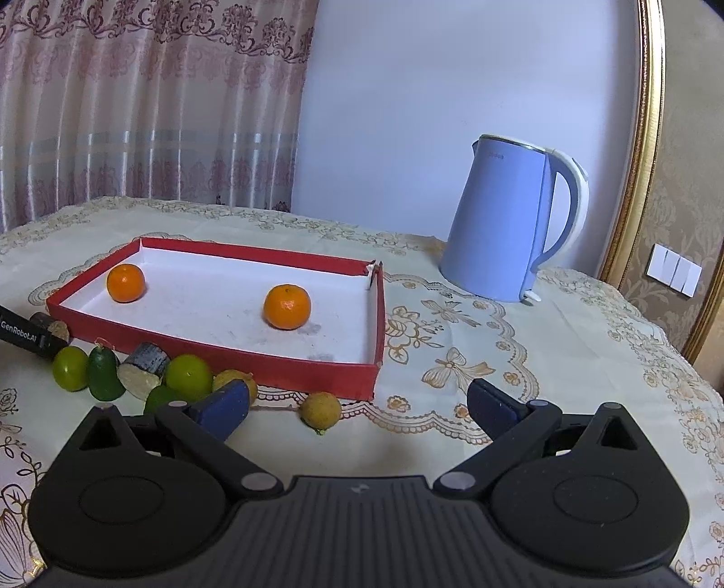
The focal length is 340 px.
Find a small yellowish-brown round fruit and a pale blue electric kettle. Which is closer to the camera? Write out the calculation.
Small yellowish-brown round fruit: pixel (320, 409), depth ≈ 20.2 cm
Pale blue electric kettle: pixel (507, 217), depth ≈ 41.4 cm
Comparison: 20.2 < 41.4
Answer: small yellowish-brown round fruit
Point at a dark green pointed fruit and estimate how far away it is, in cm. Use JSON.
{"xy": [105, 373], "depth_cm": 17.8}
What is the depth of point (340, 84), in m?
1.107
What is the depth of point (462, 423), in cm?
23.2
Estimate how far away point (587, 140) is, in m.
0.728
